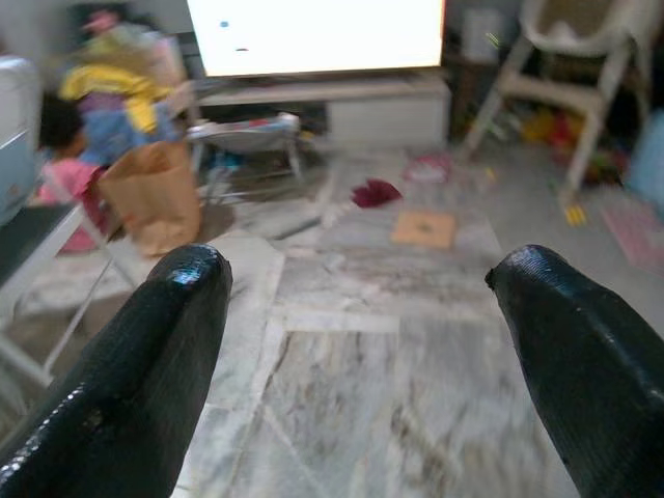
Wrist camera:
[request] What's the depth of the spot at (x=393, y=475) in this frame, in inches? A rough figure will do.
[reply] Roughly 33 in
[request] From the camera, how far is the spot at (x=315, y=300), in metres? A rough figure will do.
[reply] Roughly 1.28 m
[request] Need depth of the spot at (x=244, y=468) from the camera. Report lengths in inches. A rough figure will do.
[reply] Roughly 35 in
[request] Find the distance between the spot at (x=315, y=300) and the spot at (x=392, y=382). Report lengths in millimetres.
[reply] Roughly 363 mm
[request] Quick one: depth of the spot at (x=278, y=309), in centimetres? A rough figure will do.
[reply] Roughly 126 cm
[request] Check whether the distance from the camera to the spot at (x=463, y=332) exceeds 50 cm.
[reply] Yes
